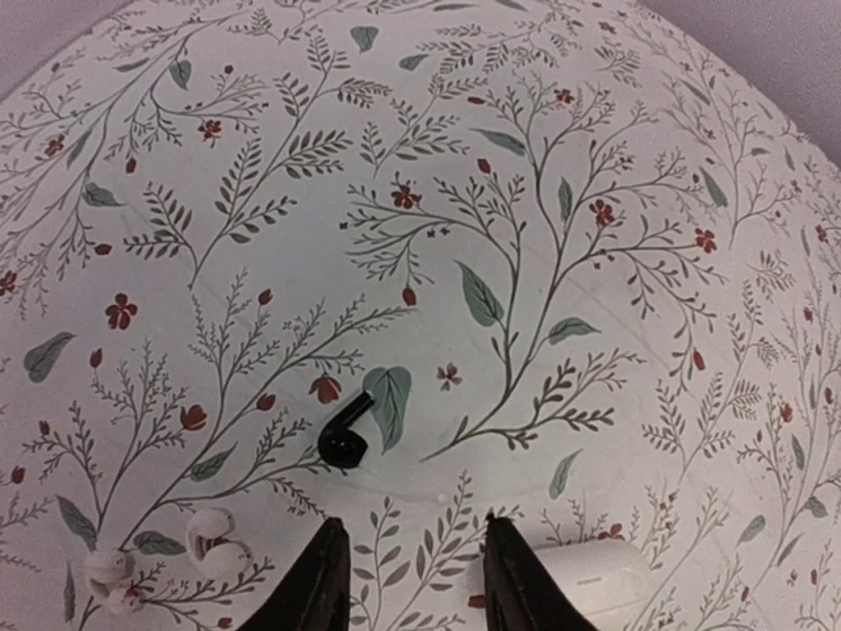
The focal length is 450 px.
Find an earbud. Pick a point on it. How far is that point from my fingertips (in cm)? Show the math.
Where the fingertips would meet: at (418, 536), depth ≈ 9.4 cm
Earbud: at (343, 447), depth ≈ 16.2 cm
Forward = object depth - fingertip depth = 16.2 - 9.4 = 6.8 cm
Right of the fingertips ≈ -2.8 cm
Down from the fingertips ≈ 0.0 cm
Distance = √(forward² + right² + down²) = √(6.8² + (-2.8)² + 0.0²) = 7.4 cm
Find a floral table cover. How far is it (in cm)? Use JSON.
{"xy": [523, 220], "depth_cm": 21.3}
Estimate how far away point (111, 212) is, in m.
0.19
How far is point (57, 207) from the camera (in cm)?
18.2
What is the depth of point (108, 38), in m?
0.23
